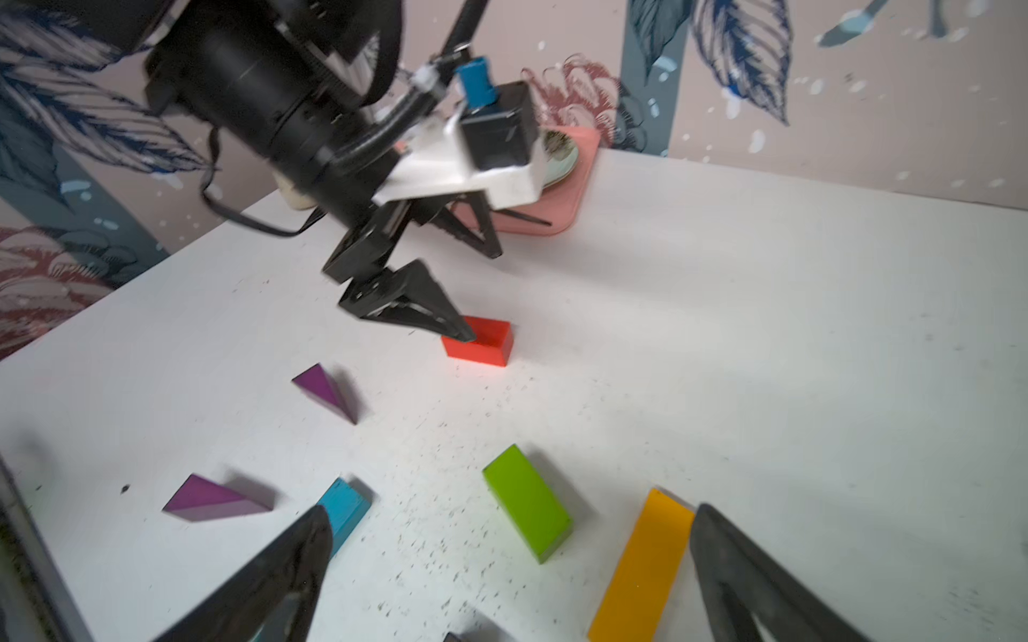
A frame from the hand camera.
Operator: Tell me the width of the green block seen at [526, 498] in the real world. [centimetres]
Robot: Maybe 3.0 centimetres.
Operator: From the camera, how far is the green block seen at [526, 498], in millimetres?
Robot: The green block seen at [526, 498] sits about 234 millimetres away.
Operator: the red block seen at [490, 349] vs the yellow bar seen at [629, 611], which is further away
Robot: The red block, it's more distant.
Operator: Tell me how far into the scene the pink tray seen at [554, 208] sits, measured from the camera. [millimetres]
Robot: Its depth is about 479 millimetres.
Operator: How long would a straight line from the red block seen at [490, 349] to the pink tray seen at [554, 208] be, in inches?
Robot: It's about 9.4 inches.
